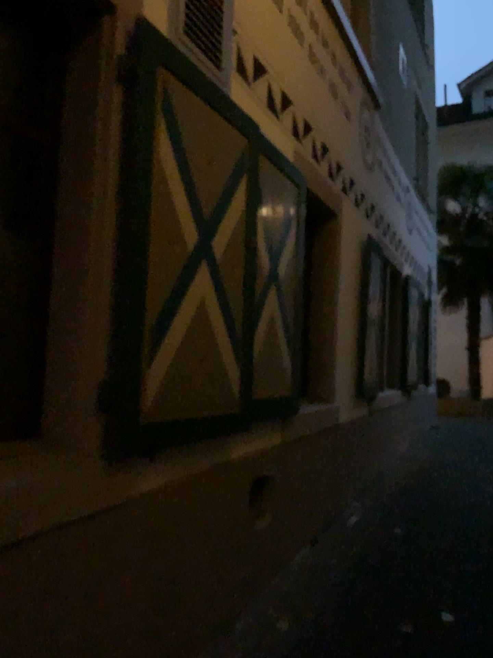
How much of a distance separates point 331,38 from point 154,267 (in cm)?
339

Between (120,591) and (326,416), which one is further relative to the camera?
(326,416)

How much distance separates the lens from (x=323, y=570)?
3.34 meters

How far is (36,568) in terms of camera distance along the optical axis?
155 cm

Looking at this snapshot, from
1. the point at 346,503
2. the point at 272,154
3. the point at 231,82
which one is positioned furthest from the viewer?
the point at 346,503

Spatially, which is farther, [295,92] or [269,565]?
[295,92]

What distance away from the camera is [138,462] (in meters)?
2.01

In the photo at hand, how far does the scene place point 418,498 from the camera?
488 centimetres

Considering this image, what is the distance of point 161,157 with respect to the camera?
2.05 m

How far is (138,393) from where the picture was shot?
192 centimetres

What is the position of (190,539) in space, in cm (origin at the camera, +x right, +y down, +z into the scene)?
(-24, 93, 235)

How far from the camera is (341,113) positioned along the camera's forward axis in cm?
475

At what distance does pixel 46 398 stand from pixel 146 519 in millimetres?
593

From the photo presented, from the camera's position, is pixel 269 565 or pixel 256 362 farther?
pixel 269 565

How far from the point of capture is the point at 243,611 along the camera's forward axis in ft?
9.23

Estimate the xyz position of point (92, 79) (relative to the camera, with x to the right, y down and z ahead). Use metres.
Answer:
(-0.52, -0.83, 1.89)

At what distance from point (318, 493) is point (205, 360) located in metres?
2.14

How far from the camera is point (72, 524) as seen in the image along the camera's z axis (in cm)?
168

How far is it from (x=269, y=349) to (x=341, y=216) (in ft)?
6.53

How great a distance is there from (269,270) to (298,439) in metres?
1.24

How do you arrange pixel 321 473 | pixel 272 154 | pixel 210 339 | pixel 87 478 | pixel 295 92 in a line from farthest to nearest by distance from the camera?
1. pixel 321 473
2. pixel 295 92
3. pixel 272 154
4. pixel 210 339
5. pixel 87 478

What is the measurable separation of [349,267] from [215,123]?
8.56ft

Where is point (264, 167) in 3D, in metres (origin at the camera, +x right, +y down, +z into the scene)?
(0.10, -0.82, 2.92)
